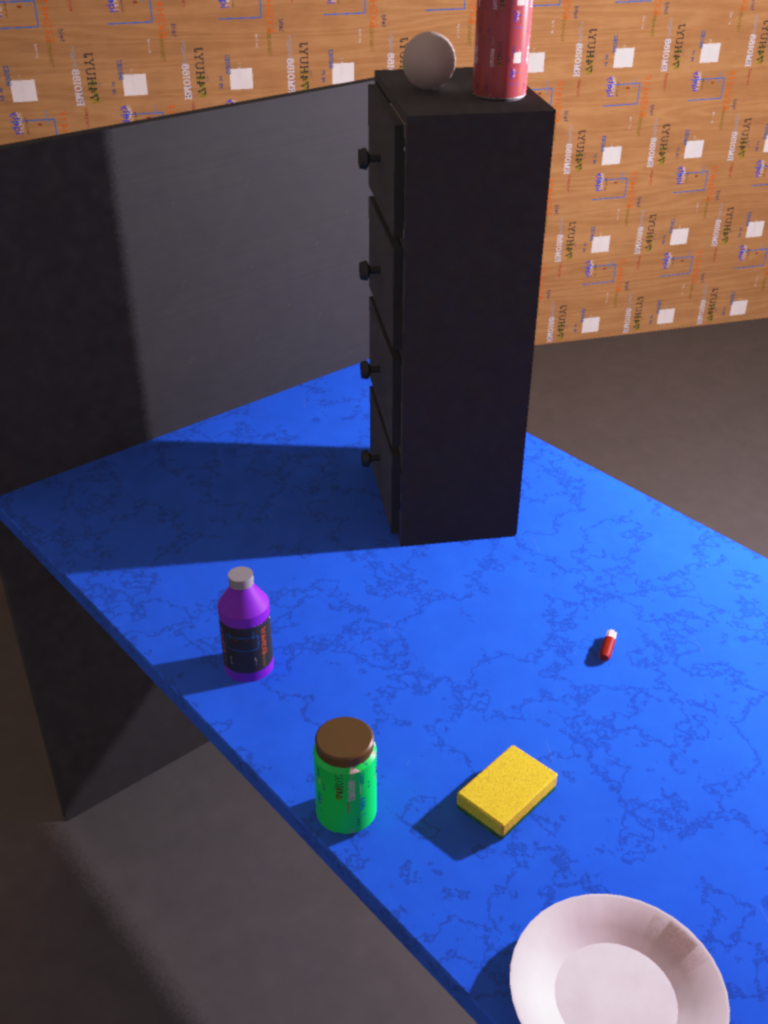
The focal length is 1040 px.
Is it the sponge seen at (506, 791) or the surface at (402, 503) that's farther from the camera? surface at (402, 503)
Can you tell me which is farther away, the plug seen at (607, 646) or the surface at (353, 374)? surface at (353, 374)
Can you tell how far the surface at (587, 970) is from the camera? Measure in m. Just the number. 0.99
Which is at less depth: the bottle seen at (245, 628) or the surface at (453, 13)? bottle seen at (245, 628)
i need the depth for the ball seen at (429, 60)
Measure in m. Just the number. 1.27
